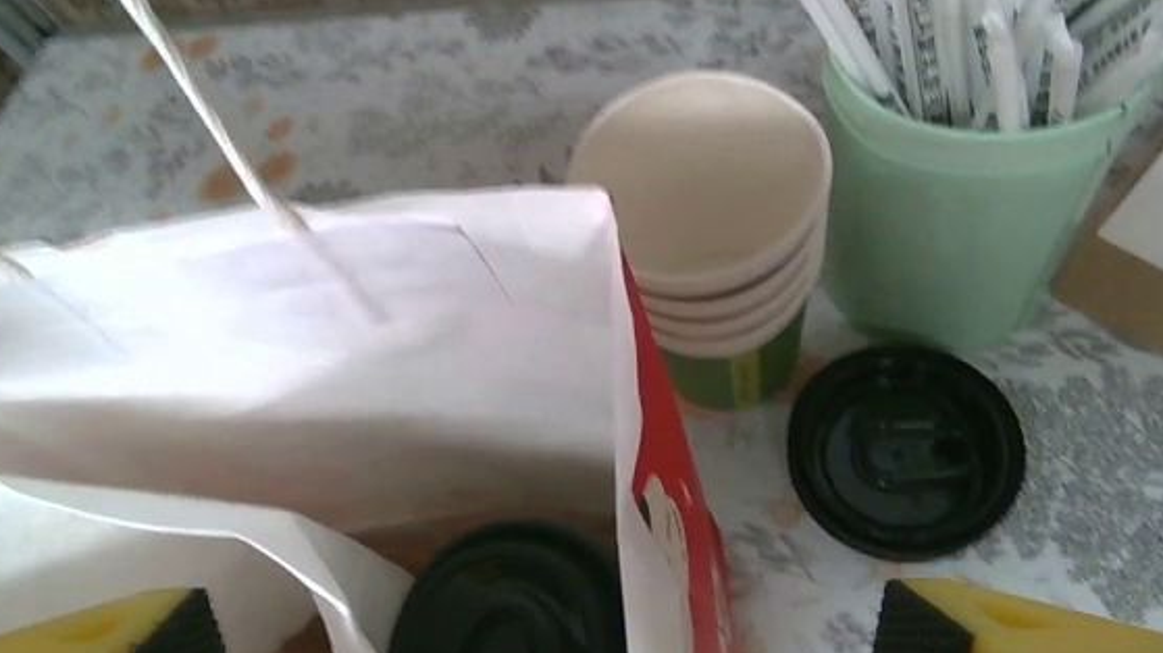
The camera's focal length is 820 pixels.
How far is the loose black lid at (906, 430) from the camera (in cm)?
34.2
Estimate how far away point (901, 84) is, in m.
0.284
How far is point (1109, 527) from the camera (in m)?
0.326
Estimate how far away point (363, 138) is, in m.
0.556
